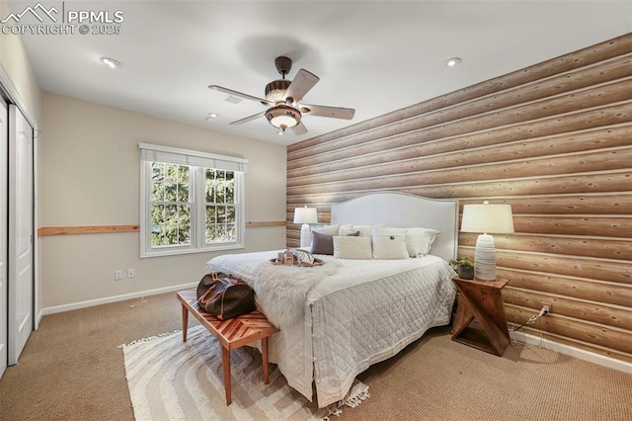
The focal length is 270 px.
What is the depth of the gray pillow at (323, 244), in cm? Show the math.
Edges: (322, 233), (322, 254)
Real size ≈ 25.4 cm
Size in pixels = 254 - 233 = 21 px
Distance = focal length · real size / size in pixels = 270 · 25.4 / 21 = 326.6 cm
